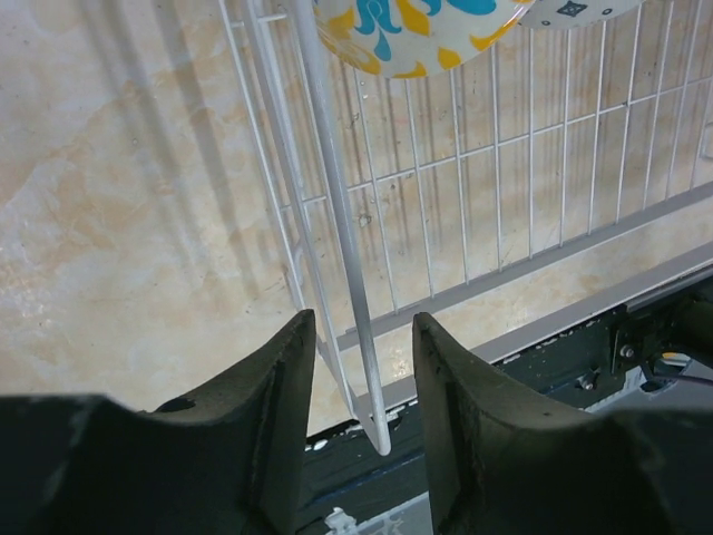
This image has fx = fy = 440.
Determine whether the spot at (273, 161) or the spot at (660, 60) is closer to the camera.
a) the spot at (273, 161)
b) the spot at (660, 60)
a) the spot at (273, 161)
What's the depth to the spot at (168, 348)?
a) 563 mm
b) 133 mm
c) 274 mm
c) 274 mm
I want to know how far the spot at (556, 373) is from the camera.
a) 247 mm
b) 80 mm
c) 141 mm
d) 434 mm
d) 434 mm
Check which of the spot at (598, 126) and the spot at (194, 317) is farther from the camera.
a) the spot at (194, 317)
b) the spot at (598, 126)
b) the spot at (598, 126)
